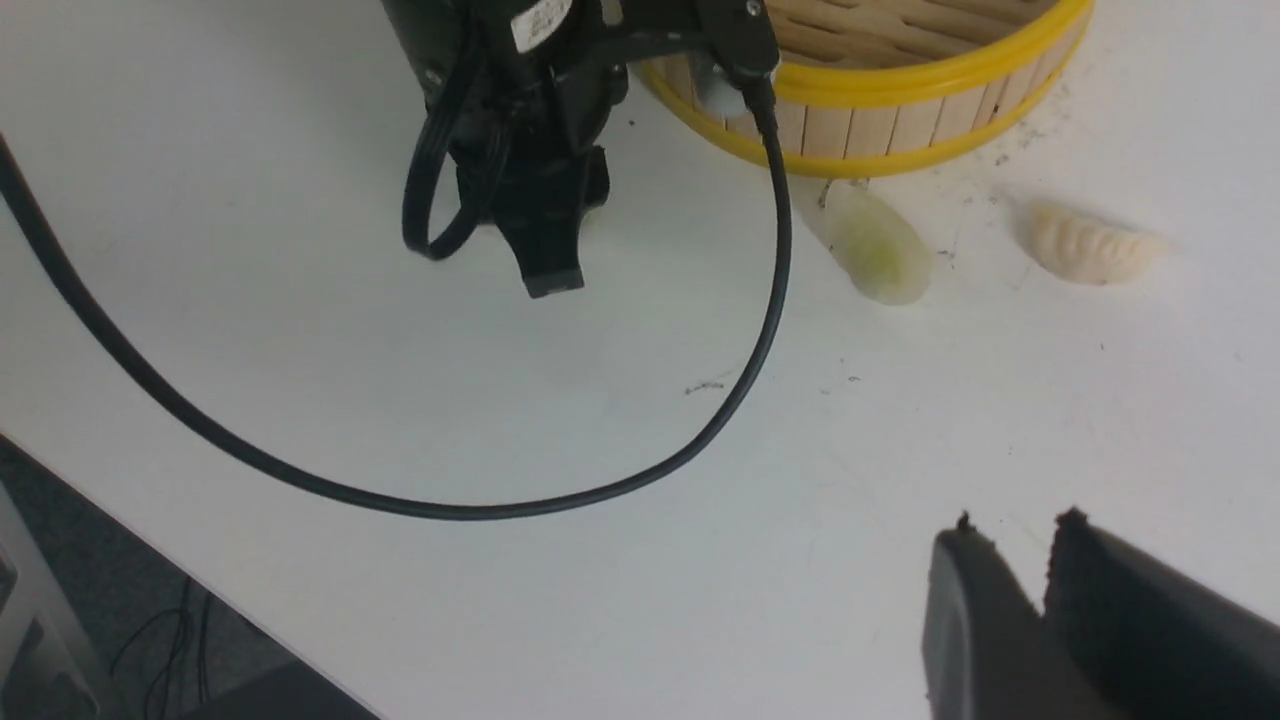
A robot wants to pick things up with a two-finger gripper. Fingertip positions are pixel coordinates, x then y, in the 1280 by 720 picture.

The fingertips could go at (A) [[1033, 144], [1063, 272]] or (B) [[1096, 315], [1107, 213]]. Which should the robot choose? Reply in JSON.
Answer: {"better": "B", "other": "blocked"}

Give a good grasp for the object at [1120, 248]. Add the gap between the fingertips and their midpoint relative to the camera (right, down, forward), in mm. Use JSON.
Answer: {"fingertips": [[1049, 294], [1130, 220]], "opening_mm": 49, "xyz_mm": [182, -51, 385]}

